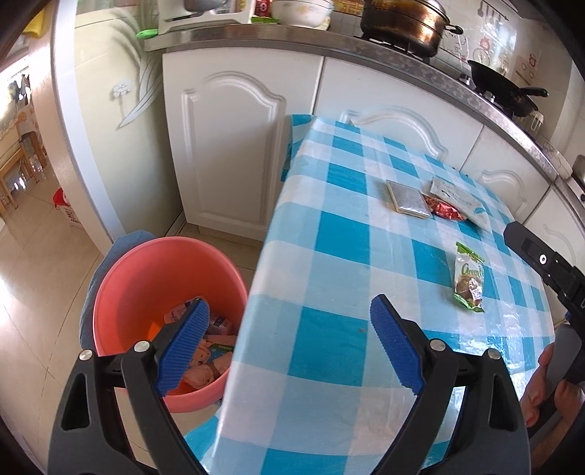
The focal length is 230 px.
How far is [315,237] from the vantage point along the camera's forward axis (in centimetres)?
21.4

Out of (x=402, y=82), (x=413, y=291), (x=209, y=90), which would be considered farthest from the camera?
(x=209, y=90)

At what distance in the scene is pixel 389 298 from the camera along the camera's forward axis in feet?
0.600

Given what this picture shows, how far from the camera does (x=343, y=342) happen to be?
15.3 cm

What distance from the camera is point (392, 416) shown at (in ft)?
0.378

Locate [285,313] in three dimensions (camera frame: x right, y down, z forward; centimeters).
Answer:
(-0.3, 5.6, 16.2)

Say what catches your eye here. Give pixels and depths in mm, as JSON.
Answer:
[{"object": "pink bin", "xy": [146, 270], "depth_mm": 286}]

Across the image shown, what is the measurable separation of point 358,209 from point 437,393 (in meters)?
0.227

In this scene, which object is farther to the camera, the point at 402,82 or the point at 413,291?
the point at 402,82

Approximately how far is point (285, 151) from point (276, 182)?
0.101 m

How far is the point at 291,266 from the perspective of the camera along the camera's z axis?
0.622 feet

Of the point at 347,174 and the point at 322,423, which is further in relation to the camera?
the point at 347,174

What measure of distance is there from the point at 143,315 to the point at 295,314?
0.312 m

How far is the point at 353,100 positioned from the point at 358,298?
422mm

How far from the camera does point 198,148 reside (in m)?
0.563

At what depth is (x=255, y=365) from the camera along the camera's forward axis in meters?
0.133

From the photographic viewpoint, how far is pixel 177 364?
70 millimetres

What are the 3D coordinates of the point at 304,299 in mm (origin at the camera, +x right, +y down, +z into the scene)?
(12, 48, 172)
